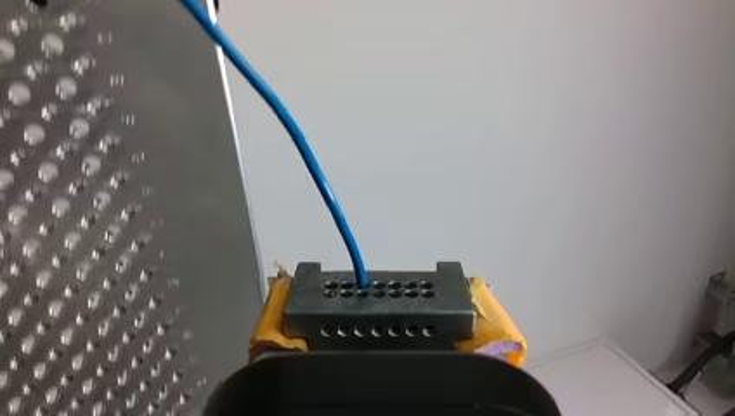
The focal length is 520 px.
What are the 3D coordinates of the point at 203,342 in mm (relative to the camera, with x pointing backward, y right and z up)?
(-333, -106, -76)

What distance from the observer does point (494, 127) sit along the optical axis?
1.12 meters

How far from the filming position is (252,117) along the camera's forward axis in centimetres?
86.7

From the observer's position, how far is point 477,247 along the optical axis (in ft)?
4.08

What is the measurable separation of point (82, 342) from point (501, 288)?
1.15 m

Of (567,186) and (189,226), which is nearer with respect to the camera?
(189,226)

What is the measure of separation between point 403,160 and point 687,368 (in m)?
1.23

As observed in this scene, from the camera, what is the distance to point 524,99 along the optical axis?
3.649 feet

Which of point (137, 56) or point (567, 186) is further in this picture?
point (567, 186)

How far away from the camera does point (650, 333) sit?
161.9 centimetres

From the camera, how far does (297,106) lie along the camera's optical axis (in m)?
0.94

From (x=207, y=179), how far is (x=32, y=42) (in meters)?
0.10

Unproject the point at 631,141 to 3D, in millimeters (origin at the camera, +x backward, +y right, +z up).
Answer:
(-1263, 631, 196)

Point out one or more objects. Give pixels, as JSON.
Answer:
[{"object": "cable", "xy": [333, 203]}]

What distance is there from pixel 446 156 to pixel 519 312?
52.9cm

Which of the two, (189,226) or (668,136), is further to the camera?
(668,136)

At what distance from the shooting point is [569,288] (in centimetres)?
141.3

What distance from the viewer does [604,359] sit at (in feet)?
4.84
